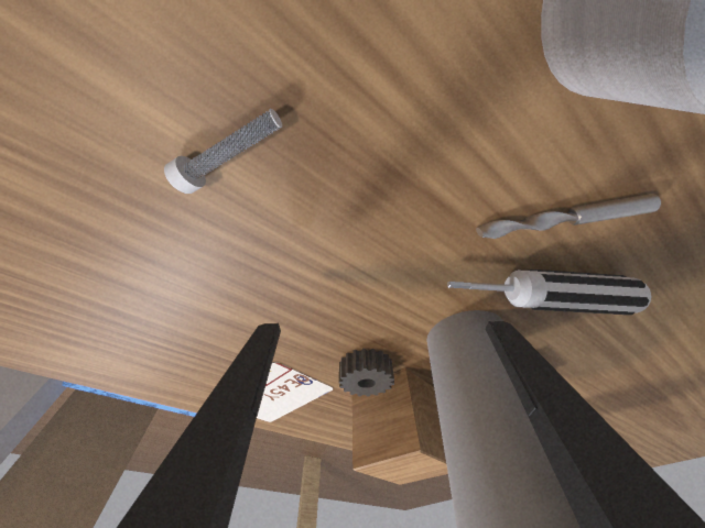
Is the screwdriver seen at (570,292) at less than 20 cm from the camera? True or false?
true
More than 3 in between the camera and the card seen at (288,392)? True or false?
true
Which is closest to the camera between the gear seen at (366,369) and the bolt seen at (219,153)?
the bolt
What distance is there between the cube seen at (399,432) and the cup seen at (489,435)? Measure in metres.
approx. 0.073 m
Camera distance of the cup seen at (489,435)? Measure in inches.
approx. 3.8 in
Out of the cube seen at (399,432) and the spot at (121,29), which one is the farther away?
the cube seen at (399,432)
